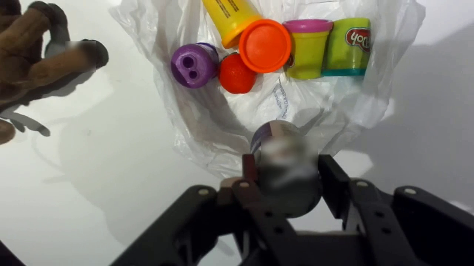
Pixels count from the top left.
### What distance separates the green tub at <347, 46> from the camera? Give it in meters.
Its depth is about 0.267 m.

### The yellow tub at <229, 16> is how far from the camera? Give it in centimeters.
About 26.9 cm from the camera.

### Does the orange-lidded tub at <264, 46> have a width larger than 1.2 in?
Yes

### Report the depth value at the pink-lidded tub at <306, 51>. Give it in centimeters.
About 27.2 cm.

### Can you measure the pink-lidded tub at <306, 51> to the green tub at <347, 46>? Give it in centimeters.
Around 4.0 cm, point to point.

